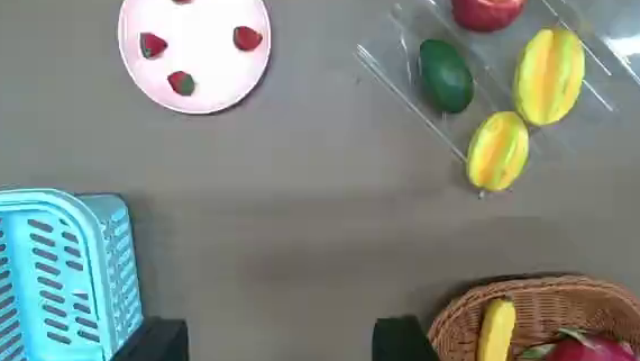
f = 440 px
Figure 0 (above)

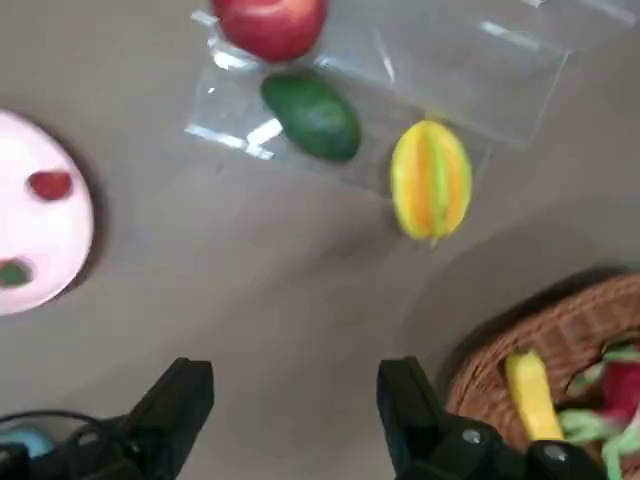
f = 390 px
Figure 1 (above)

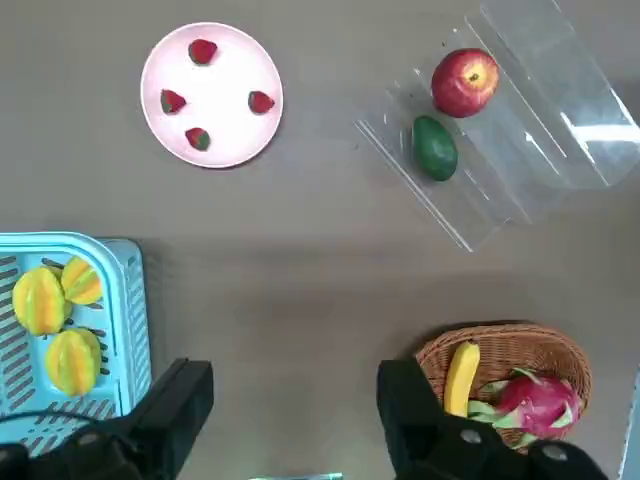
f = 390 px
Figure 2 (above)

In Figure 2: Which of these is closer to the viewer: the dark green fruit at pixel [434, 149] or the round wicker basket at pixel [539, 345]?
the dark green fruit
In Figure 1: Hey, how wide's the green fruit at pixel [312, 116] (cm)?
5.6 centimetres
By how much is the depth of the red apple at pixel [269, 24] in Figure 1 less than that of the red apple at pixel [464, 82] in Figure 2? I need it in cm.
22.3 centimetres
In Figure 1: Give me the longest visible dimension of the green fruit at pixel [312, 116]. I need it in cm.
10.0 centimetres
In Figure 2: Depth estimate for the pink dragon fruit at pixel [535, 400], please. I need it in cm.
62.4 centimetres
